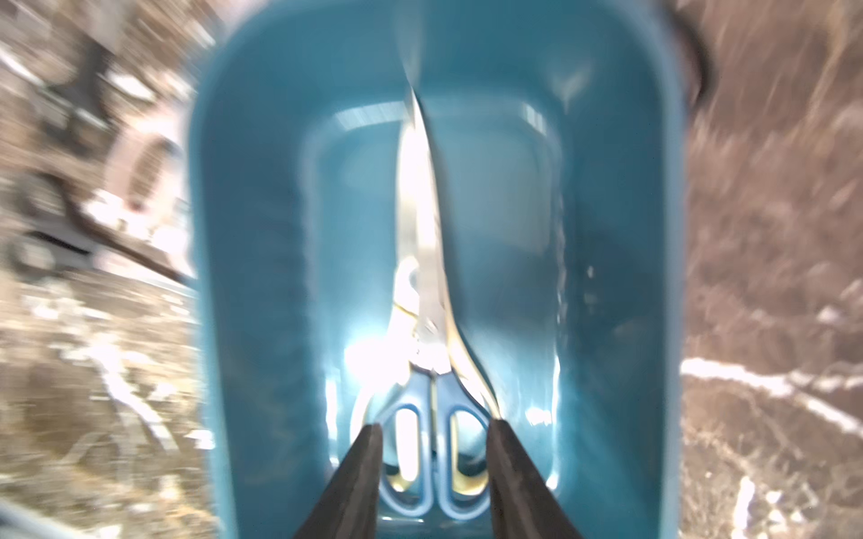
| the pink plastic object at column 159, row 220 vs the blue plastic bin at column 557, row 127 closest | the blue plastic bin |
